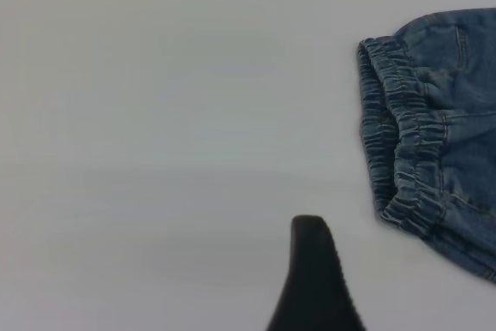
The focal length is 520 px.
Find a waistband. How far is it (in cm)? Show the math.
Position in the image: (401, 140)
Endpoints: (363, 139), (445, 135)
Apparent span = sqrt((445 - 363)**2 + (139 - 135)**2) = 82 px
True span ~ 7.7 cm
Depth = focal length * true span / apparent span = 520 * 7.7 / 82 = 48.8 cm
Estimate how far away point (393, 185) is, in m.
0.494
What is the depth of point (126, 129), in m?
0.539
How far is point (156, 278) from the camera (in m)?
0.442
